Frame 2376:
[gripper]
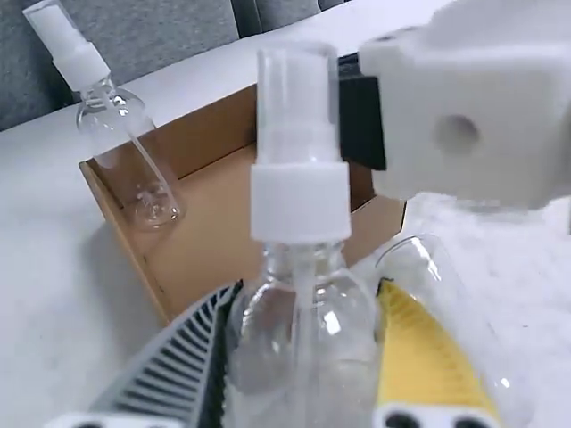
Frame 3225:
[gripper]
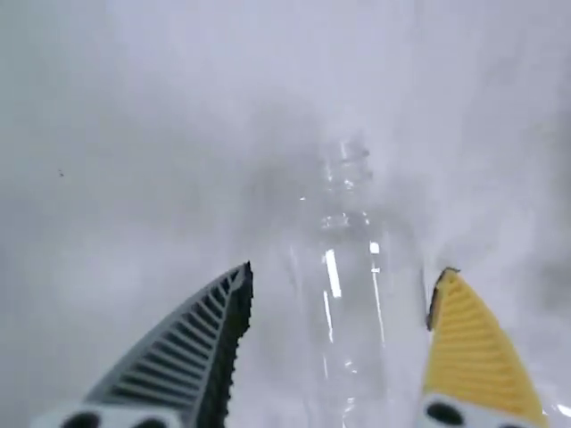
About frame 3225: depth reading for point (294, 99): 13 centimetres
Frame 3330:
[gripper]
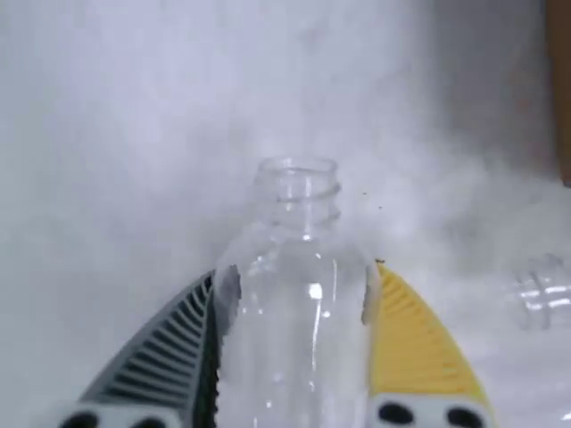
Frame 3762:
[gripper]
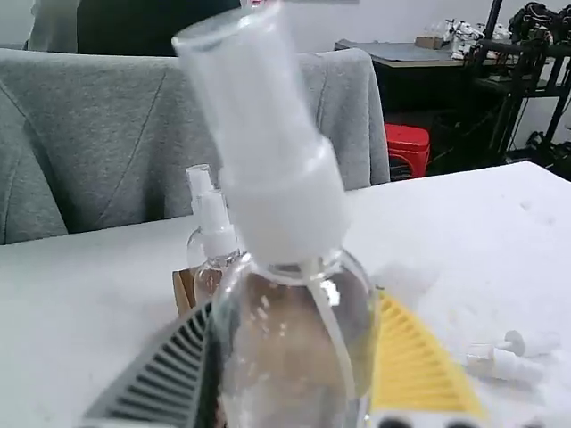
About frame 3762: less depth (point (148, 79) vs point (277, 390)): point (277, 390)
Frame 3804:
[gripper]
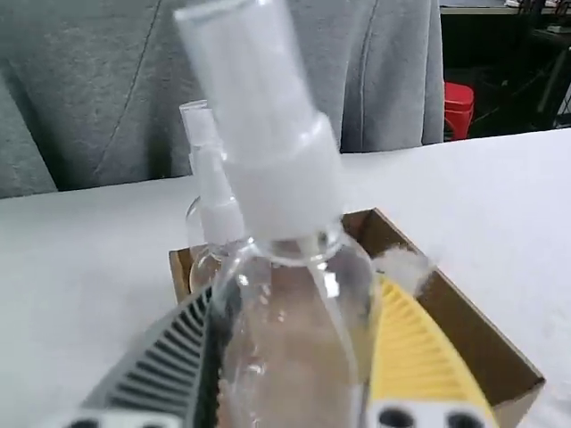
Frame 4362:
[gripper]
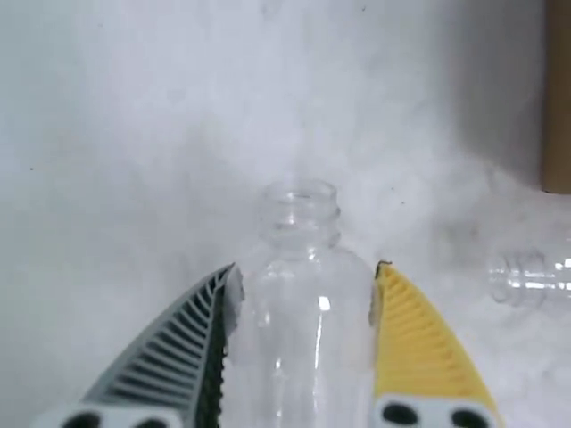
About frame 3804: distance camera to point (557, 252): 36 centimetres
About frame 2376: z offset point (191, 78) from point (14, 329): 18 centimetres
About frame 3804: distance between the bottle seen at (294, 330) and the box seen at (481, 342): 17 centimetres
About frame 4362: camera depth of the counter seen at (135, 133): 17 centimetres
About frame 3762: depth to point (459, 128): 222 centimetres
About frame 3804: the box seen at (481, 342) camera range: 22 centimetres
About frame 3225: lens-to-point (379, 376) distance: 15 centimetres
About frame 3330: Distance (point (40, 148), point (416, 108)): 12 centimetres
